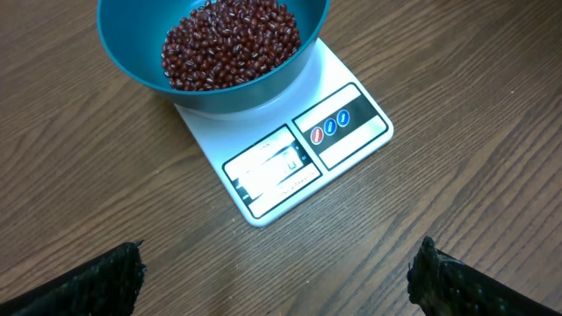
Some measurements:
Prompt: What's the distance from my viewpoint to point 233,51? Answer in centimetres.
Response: Approximately 23.4 centimetres.

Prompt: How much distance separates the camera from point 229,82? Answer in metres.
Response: Point 229,82 sits about 0.226 metres away.

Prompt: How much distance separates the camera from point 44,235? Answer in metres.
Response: That's 0.257 metres.

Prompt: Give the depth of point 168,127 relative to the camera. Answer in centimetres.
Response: Close to 28.3 centimetres.

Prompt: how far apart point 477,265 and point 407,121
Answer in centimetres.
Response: Somewhere around 13.3 centimetres.

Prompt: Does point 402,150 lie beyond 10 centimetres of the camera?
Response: Yep

